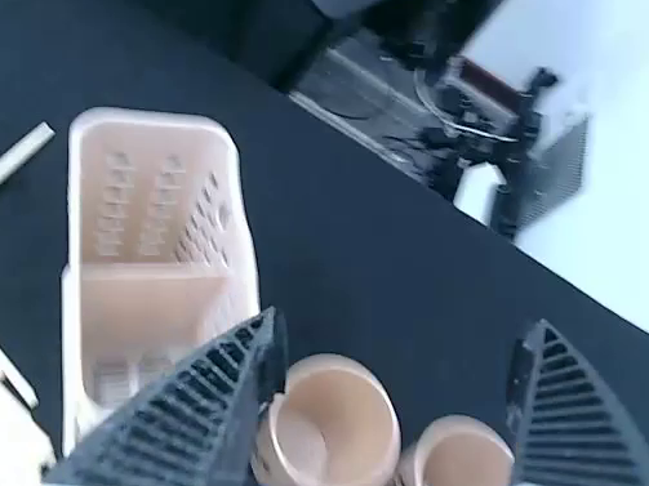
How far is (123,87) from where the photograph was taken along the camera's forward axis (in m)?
0.469

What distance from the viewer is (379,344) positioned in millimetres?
440

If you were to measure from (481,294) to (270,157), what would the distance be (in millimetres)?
211

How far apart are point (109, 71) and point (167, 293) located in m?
0.245

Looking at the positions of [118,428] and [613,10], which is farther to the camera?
[613,10]

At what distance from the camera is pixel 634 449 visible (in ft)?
0.282

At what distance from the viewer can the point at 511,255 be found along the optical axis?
524 millimetres

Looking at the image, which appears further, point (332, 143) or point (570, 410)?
point (332, 143)

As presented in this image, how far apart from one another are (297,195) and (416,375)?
0.169 m

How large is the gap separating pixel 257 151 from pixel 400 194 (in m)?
0.130

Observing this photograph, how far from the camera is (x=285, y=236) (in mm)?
455

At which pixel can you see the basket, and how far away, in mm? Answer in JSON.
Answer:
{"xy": [151, 255], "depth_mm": 395}

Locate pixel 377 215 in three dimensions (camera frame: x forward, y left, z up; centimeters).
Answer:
(49.4, -4.5, 2.3)

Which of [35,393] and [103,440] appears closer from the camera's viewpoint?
[103,440]

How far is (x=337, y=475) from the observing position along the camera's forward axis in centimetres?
36.6

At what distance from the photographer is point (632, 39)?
1.094m

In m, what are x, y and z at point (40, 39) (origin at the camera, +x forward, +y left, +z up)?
(0.463, 0.225, 0.162)

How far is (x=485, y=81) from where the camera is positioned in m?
1.584
